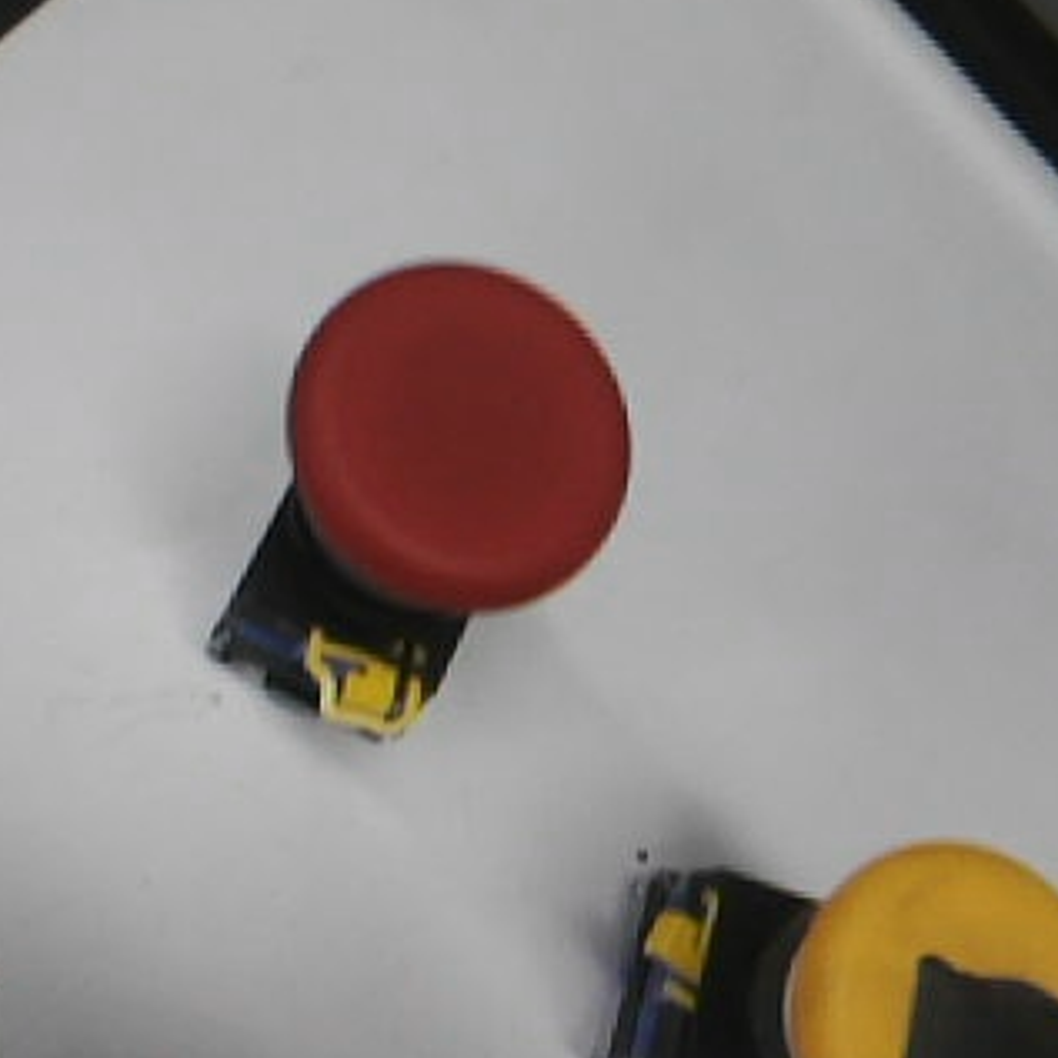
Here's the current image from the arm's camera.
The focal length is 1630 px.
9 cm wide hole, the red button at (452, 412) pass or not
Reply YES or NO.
YES

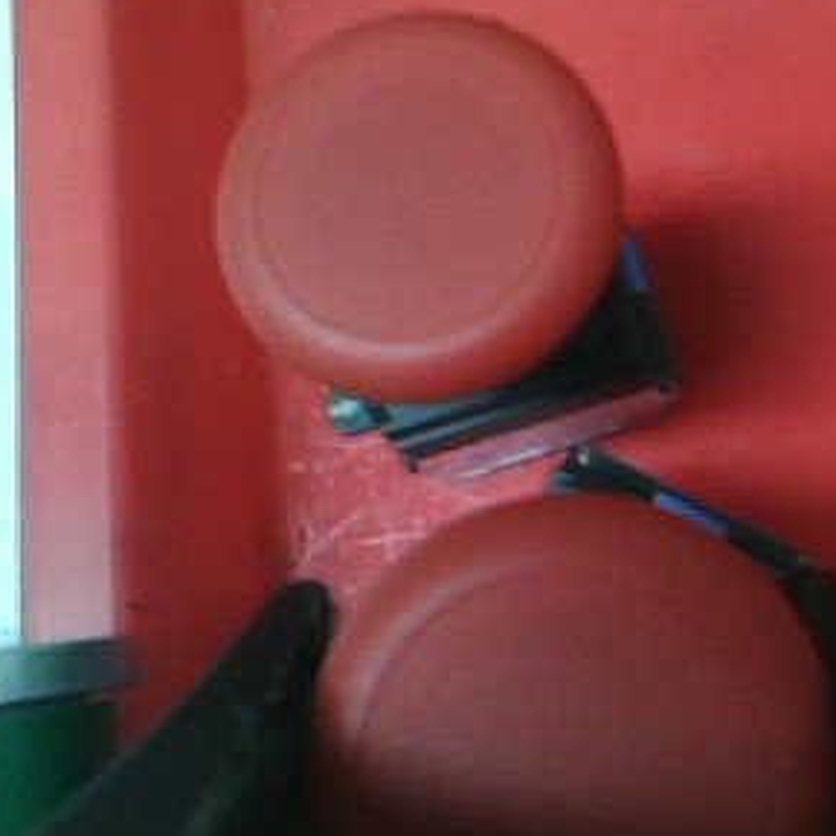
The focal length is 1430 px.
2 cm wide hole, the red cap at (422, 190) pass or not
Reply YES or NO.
NO

